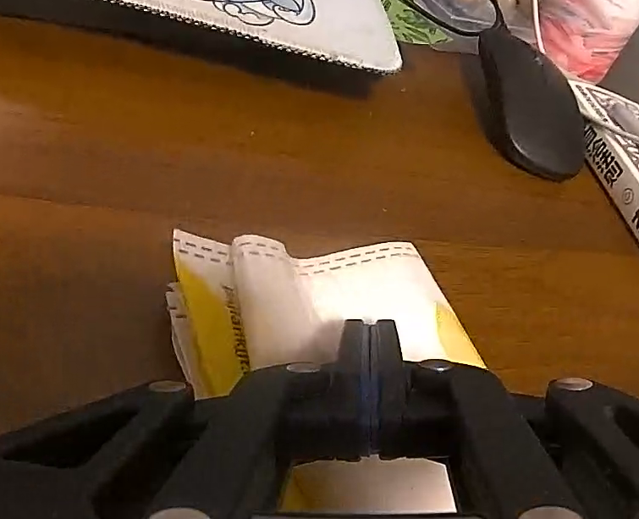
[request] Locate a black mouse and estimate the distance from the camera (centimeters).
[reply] column 525, row 119, 30.0 cm
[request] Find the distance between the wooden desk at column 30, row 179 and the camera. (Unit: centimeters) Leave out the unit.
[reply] 17.6
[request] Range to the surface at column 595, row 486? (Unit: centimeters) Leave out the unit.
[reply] 7.6
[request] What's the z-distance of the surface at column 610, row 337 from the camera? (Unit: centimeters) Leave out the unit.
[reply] 23.7
